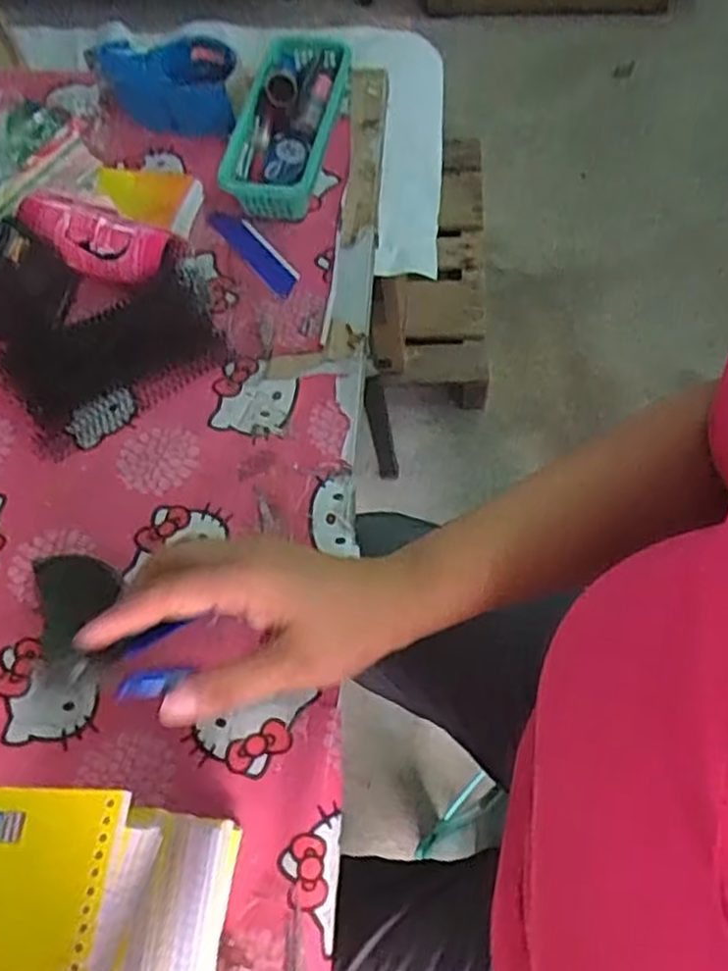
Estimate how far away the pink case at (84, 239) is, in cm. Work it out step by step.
Edge pixels: (17, 212), (160, 267)
True size ≈ 14.2 cm
Size in pixels = √((160 - 17)² + (267 - 212)²) = 153 px
Focal length ≈ 750 px
Distance from the camera = focal length · true size / size in pixels = 750 · 14.2 / 153 = 69.6 cm
